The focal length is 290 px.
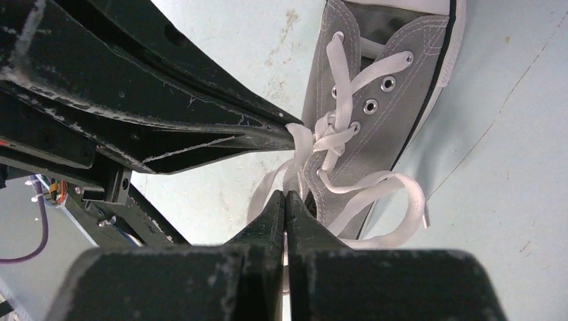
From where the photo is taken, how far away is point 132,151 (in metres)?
0.123

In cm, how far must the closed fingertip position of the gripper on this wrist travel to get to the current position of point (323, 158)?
4.1

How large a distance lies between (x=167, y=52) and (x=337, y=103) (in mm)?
98

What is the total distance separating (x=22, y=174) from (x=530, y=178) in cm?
55.0

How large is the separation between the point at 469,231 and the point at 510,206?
1.23 inches

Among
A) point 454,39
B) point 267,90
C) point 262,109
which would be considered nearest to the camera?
point 262,109

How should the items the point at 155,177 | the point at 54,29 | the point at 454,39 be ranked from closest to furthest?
1. the point at 54,29
2. the point at 454,39
3. the point at 155,177

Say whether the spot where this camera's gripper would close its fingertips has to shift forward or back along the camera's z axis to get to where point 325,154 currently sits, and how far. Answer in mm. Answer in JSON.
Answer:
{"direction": "forward", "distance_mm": 27}

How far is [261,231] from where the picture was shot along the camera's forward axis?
91 mm

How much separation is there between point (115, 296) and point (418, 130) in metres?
0.207

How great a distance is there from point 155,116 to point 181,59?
2.7 cm

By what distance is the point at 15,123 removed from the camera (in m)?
0.075

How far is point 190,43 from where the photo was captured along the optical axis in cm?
11.3

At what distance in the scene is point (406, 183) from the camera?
0.186 meters

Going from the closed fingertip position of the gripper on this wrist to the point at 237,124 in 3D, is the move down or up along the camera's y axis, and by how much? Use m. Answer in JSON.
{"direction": "up", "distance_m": 0.033}

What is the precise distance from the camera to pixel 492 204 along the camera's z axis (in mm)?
201

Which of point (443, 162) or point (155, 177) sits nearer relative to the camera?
point (443, 162)

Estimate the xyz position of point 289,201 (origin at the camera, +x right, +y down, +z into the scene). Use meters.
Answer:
(0.001, 0.017, 0.121)

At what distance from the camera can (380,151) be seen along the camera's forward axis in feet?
0.608

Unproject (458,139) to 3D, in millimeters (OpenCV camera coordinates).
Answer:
(121, -15, 202)

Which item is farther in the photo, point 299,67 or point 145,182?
point 145,182

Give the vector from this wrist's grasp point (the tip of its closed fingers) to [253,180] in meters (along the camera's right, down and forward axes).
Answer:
(-0.032, 0.002, 0.134)

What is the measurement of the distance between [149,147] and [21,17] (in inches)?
2.90

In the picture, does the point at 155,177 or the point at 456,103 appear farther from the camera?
the point at 155,177

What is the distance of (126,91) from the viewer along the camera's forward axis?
8.7 centimetres

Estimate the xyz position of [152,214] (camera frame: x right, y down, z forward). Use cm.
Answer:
(-16.9, 6.7, 36.1)

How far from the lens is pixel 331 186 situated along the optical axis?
0.600 ft
